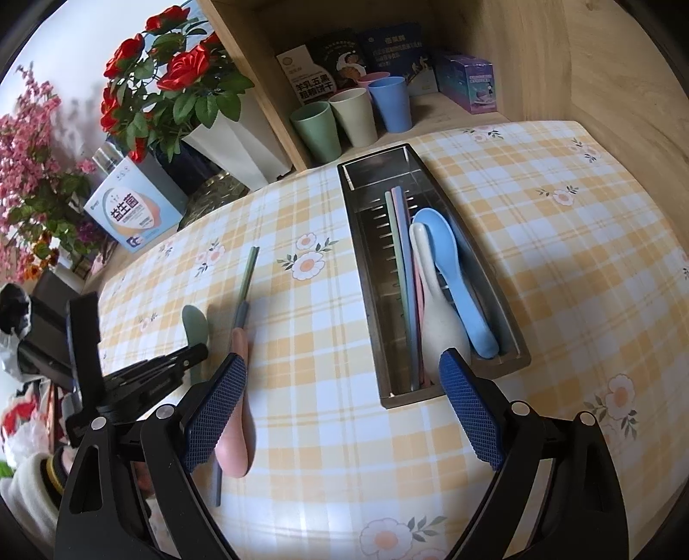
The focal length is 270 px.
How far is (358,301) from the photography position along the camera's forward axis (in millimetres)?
241

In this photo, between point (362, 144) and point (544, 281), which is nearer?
point (544, 281)

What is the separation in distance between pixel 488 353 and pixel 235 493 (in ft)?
0.794

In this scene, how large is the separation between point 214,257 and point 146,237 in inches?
17.08

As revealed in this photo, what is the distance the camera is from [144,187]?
476mm

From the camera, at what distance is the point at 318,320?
246mm

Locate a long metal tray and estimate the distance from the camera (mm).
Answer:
(370, 280), 201 mm

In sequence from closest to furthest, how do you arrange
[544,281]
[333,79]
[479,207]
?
1. [544,281]
2. [479,207]
3. [333,79]

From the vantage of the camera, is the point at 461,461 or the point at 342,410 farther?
the point at 342,410

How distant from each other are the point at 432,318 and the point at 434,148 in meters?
0.280

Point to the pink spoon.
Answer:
(239, 435)

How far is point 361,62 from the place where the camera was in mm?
409

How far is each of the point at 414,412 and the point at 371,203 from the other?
234 mm

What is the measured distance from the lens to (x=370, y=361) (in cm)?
20.6

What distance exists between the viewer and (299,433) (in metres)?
0.191

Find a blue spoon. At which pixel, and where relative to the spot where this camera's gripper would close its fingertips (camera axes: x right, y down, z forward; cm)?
[452, 276], offset (8.8, -4.4, 6.9)

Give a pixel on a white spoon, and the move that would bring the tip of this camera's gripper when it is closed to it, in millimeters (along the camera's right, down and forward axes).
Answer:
[435,310], offset (70, -18, 60)

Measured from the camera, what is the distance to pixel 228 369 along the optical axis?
9.5cm

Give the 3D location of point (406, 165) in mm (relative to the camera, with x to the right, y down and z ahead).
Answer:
(87, -157, 312)

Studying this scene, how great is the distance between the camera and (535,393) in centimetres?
14.3

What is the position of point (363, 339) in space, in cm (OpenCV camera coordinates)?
(2.0, 4.4, 21.9)
